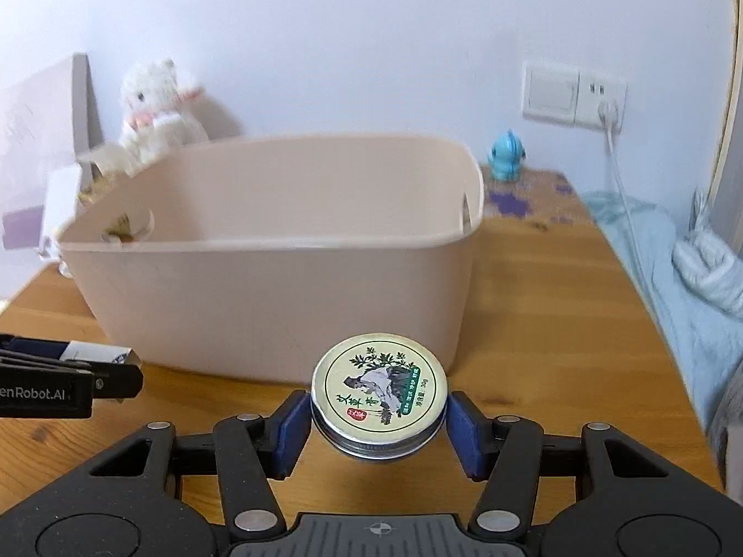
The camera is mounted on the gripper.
Can the hand, opened 4 inches, get around the round tin? Yes or no? yes
Which is closest to the camera between the cloth at (705, 340) and the blue figurine? the cloth
